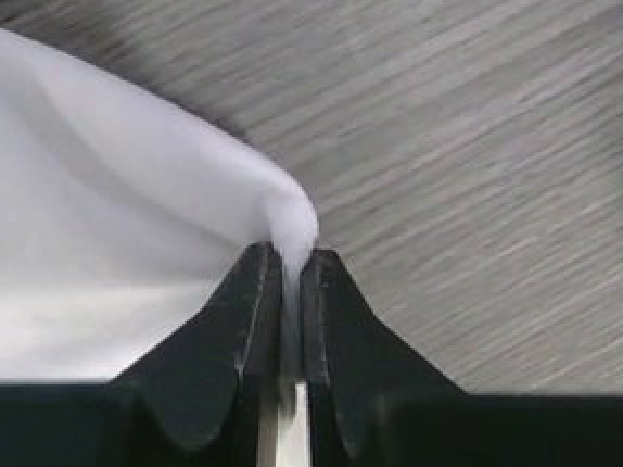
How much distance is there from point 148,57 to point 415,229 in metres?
0.061

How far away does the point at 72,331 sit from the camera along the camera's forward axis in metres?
0.152

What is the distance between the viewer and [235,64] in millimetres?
145

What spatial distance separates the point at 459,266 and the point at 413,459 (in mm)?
134

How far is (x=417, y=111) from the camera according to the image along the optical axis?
0.156 metres

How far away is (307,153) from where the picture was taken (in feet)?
0.507

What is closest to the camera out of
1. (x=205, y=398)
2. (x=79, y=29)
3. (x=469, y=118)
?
(x=205, y=398)

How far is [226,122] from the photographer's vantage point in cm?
14.9

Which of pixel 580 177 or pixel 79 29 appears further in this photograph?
pixel 580 177

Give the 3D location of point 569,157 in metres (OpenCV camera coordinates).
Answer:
(0.051, -0.015, 0.168)

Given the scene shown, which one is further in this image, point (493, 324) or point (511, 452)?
point (493, 324)

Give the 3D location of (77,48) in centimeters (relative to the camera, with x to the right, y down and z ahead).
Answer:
(-3.9, -3.0, 13.7)

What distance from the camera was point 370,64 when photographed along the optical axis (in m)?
0.150

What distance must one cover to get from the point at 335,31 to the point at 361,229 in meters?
0.039

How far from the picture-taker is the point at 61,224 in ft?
0.467

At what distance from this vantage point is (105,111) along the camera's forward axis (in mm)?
138

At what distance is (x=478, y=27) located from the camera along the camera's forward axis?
15.2cm

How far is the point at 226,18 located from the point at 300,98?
0.064 feet

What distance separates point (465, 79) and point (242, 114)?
4.2cm

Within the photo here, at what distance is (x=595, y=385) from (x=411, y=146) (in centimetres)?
7.7

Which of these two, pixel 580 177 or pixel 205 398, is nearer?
pixel 205 398

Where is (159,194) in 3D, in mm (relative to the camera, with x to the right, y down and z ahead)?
(-26, -7, 146)

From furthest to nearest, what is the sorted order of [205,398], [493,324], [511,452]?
[493,324], [205,398], [511,452]
